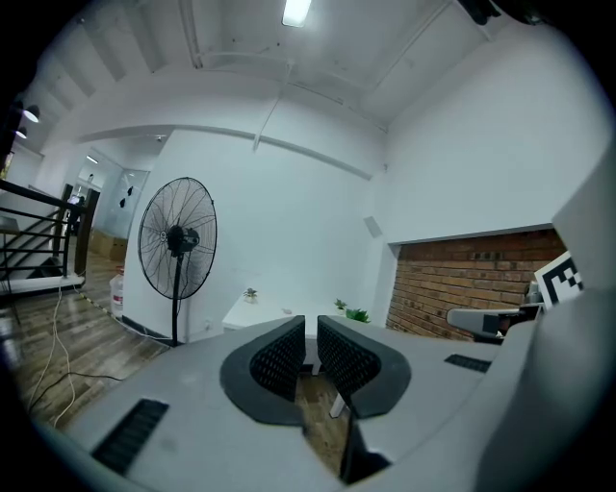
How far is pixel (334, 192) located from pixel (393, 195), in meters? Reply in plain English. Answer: The distance of pixel (334, 192) from pixel (393, 195) is about 0.596 m.
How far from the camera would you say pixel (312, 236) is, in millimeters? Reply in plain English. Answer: Pixel (312, 236) has a depth from the camera of 1252 mm.
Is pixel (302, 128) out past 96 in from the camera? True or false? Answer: false
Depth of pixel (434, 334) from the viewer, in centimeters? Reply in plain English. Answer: The depth of pixel (434, 334) is 72.6 cm.
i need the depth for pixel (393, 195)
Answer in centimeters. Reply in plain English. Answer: Looking through the camera, pixel (393, 195) is about 129.4 cm away.
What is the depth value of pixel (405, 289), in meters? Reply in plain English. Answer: From where the picture was taken, pixel (405, 289) is about 1.105 m away.
